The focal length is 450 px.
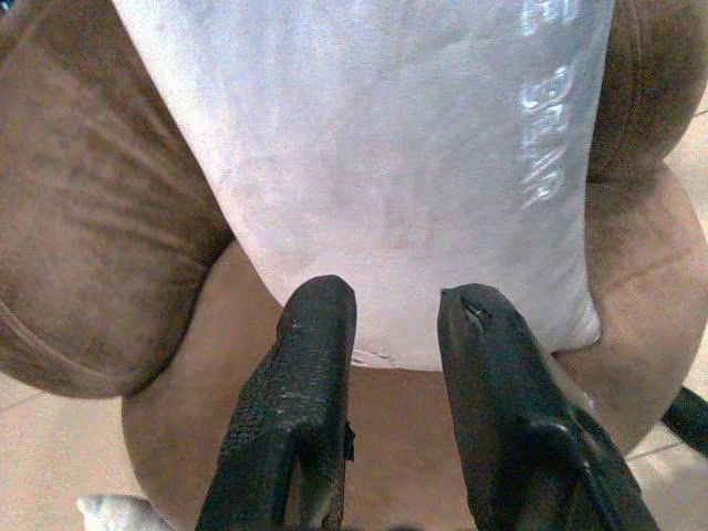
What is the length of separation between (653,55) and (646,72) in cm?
1.5

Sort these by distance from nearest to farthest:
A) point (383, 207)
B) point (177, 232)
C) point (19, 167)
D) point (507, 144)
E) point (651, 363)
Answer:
1. point (507, 144)
2. point (383, 207)
3. point (651, 363)
4. point (19, 167)
5. point (177, 232)

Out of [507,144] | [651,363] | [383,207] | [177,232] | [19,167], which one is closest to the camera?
[507,144]

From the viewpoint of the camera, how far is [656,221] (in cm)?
51.8

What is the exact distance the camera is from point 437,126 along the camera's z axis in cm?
23.2

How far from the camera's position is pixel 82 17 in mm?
533

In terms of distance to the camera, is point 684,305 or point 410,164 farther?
point 684,305

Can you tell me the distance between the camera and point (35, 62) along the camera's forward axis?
530 mm

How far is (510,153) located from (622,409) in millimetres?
330

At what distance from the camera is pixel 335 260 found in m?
0.313

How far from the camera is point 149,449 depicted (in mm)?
585

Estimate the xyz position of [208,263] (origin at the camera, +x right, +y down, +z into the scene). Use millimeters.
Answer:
(-236, -2, 700)

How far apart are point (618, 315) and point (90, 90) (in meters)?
0.660

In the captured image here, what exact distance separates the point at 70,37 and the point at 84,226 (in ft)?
0.739

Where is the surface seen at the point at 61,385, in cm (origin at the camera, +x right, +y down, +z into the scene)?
(-36.7, 14.7, 54.8)

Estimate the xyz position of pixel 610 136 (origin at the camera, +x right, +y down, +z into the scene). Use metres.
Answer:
(0.277, -0.143, 0.501)

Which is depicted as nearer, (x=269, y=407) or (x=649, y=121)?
(x=269, y=407)

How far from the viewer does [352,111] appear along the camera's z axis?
0.233m

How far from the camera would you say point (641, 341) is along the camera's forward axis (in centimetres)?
45.3

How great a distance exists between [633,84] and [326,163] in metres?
0.370

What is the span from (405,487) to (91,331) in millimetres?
407

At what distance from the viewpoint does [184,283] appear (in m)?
0.656

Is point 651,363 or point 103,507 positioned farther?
point 103,507
